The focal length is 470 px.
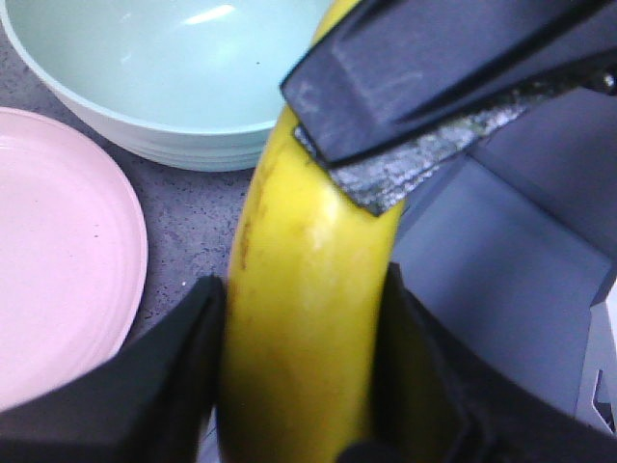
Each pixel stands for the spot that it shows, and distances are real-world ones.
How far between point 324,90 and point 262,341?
0.184ft

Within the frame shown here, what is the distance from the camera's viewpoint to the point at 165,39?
0.33 metres

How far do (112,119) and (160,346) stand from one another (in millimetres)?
142

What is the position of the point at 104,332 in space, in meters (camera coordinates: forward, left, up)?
(0.242, 0.104, -0.062)

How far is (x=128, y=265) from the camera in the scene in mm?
258

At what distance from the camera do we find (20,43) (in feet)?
0.69

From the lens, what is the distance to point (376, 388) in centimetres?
11.5

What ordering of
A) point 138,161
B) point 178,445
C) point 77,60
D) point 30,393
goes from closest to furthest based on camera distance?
point 178,445, point 30,393, point 77,60, point 138,161

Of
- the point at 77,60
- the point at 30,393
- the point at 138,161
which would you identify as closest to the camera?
the point at 30,393

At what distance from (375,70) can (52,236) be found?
0.24m

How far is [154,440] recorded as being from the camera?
0.07 meters

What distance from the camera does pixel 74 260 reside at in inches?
10.37

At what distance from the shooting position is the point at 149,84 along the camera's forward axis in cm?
31.2

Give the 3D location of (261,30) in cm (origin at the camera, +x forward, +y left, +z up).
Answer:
(33.8, 3.4, 12.8)

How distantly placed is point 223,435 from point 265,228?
0.05 m

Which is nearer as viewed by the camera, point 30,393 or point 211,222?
point 30,393

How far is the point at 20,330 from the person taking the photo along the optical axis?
245 millimetres

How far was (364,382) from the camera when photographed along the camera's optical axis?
111 millimetres

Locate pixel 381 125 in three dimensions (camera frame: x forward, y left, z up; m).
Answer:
(0.092, -0.014, 0.016)

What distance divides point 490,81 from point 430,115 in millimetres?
12

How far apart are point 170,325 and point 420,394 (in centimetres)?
5.0

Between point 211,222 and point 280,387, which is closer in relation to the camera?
point 280,387

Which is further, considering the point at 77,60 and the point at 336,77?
the point at 77,60
